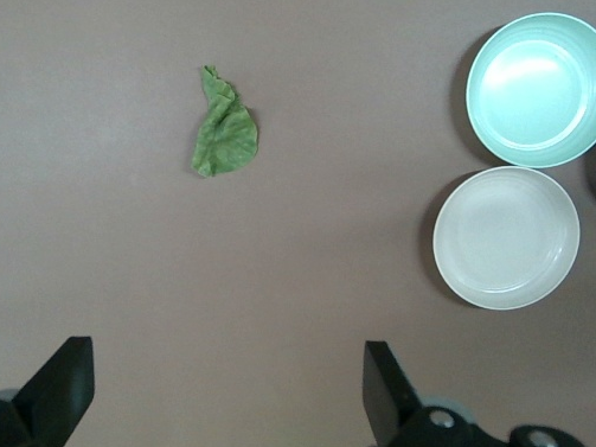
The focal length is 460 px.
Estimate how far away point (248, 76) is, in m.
0.615
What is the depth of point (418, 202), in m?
0.633
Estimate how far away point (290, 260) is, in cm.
64.5
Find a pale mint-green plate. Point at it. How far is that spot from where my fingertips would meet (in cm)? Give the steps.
Where the fingertips would meet: pixel (229, 363), depth ≈ 16.4 cm
Pale mint-green plate: pixel (543, 90), depth ≈ 60.7 cm
Forward = object depth - fingertip depth = 60.7 - 16.4 = 44.3 cm
Right of the fingertips ≈ 39.0 cm
Down from the fingertips ≈ -19.5 cm
Total distance = sqrt(forward^2 + right^2 + down^2) = sqrt(44.3^2 + 39.0^2 + (-19.5)^2) = 62.2 cm
